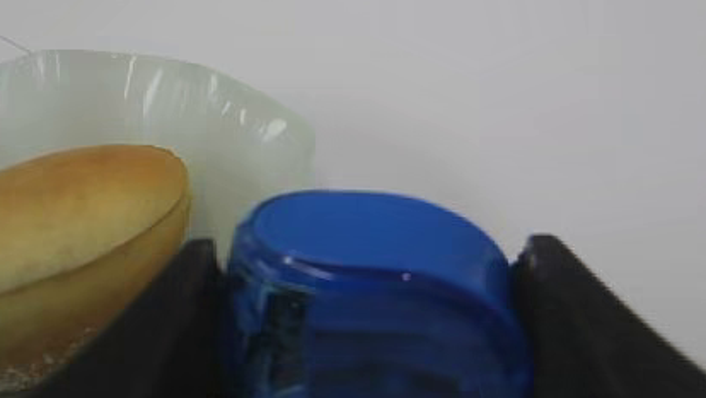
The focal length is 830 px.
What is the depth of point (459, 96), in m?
0.39
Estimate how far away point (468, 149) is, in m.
0.36
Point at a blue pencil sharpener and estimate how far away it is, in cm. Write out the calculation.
Location: (376, 352)
Edges: (224, 336), (524, 336)
Size in pixels = 524 - 224 = 300 px
Actual size ≈ 3.7 cm
Distance = focal length * actual size / size in pixels = 830 * 3.7 / 300 = 10.2 cm
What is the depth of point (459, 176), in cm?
34.7
